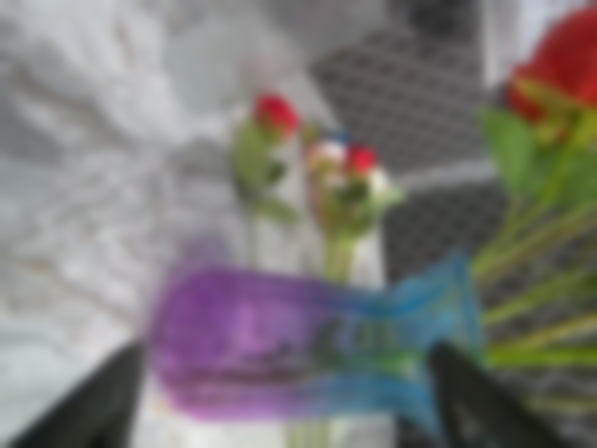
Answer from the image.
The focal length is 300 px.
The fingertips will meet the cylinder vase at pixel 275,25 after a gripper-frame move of 0.8 centimetres left, 8.5 centimetres up and 21.7 centimetres forward.
